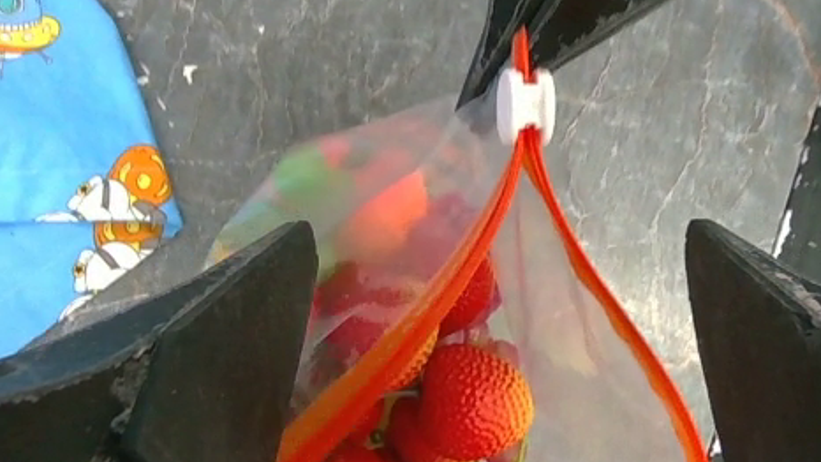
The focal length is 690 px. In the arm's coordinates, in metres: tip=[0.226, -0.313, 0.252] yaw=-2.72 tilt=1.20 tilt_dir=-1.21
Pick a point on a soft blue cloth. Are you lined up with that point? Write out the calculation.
Soft blue cloth: pixel (51, 191)
Spot straight below the gripper: (496, 234)
Gap right in the image ≈ -0.198 m
Gap up in the image ≈ 0.060 m
Image right, in the arm's axes = (cos(yaw), sin(yaw)) = (cos(-2.72), sin(-2.72)) = (-0.912, -0.409)
Image up, in the arm's axes = (-sin(yaw), cos(yaw)) = (0.409, -0.912)
Move = gap right * image right + gap up * image up = -0.198 * (-0.912, -0.409) + 0.060 * (0.409, -0.912) = (0.205, 0.026) m
Target = tip + move = (0.226, -0.313) + (0.205, 0.026) = (0.431, -0.287) m
Distance to move = sqrt(0.205^2 + 0.026^2) = 0.207 m
Lined up (within 0.02 m)? 0.207 >= 0.02, so no
